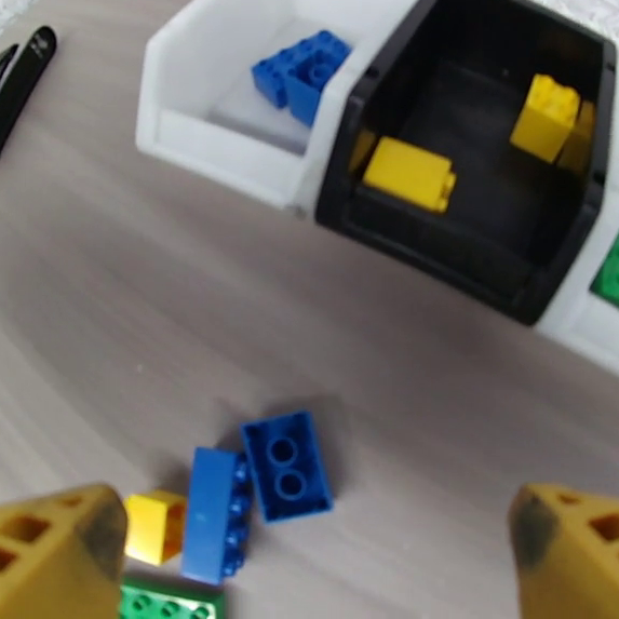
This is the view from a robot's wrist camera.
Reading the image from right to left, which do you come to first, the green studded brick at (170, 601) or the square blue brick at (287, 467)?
the square blue brick

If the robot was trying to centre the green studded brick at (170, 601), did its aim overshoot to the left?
no

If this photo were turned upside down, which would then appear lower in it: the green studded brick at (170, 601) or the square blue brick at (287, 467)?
the square blue brick

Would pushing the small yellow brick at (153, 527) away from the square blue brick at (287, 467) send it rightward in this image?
no

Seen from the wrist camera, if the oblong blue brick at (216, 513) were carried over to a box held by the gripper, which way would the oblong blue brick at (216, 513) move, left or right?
right

